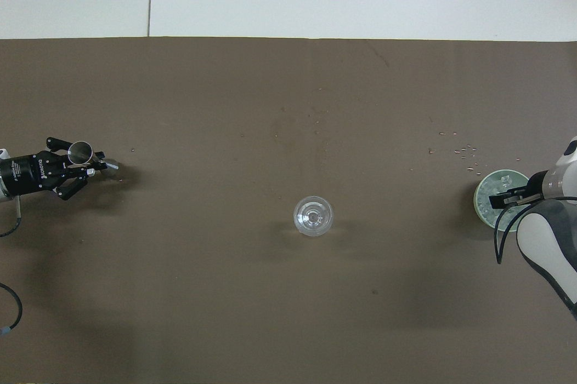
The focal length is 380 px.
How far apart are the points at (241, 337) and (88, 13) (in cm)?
85.3
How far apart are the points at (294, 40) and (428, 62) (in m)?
0.322
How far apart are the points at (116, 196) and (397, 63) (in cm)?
72.1
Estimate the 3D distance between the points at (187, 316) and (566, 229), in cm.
72.3
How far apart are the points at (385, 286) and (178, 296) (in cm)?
46.1
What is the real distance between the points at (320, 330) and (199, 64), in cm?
67.1
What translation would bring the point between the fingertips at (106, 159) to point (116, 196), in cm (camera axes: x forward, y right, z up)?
5.4, -0.6, -8.0
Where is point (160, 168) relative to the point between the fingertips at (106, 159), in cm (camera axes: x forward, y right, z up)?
6.9, 8.9, -1.4
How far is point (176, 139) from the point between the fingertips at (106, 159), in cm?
15.6
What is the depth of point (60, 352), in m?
0.812
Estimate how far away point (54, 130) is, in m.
0.877
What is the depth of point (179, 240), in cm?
84.8
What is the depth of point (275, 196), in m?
0.857
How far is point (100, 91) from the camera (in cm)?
88.4
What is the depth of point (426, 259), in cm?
84.2
